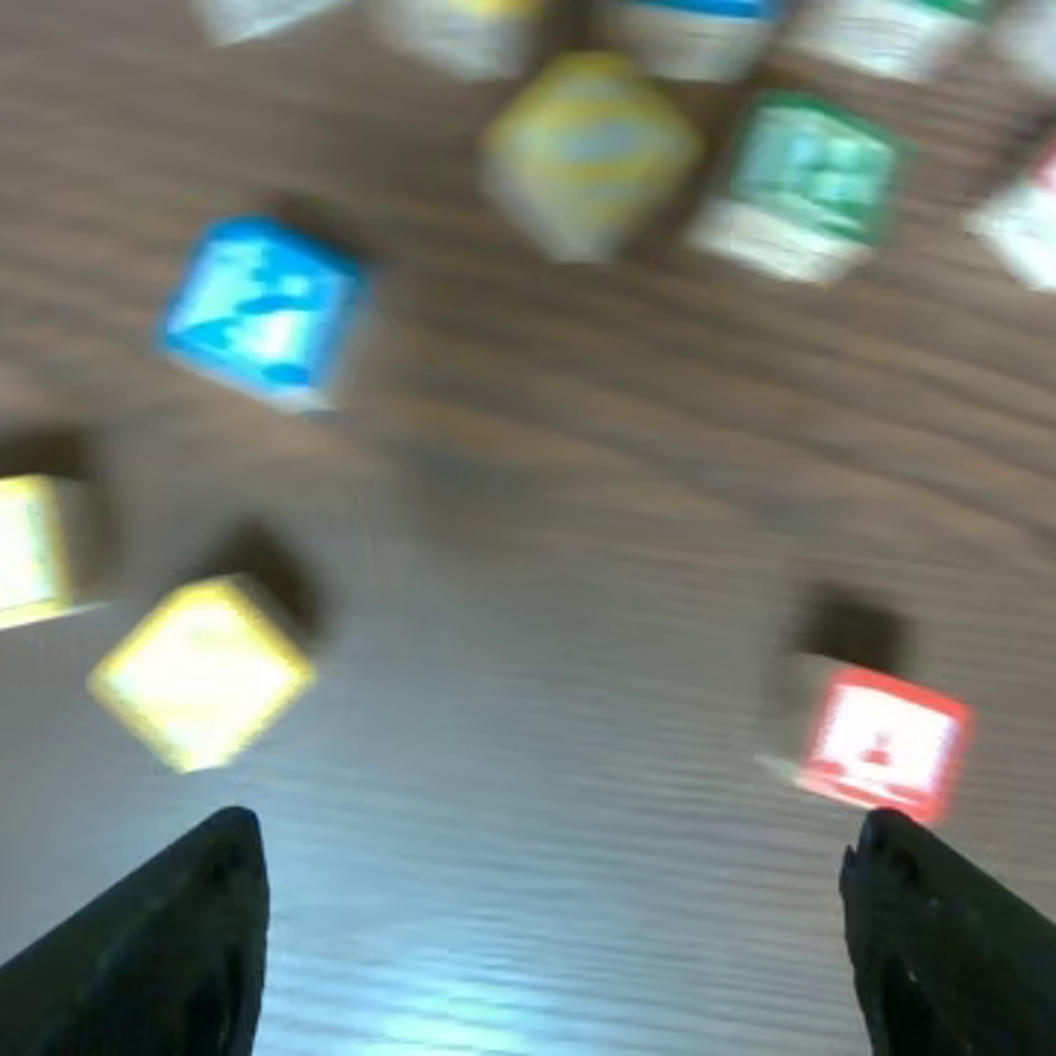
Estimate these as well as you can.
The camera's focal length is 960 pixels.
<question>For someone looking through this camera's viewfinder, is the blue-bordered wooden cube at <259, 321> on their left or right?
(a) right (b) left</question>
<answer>b</answer>
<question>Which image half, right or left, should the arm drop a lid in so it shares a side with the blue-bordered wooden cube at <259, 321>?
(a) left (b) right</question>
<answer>a</answer>
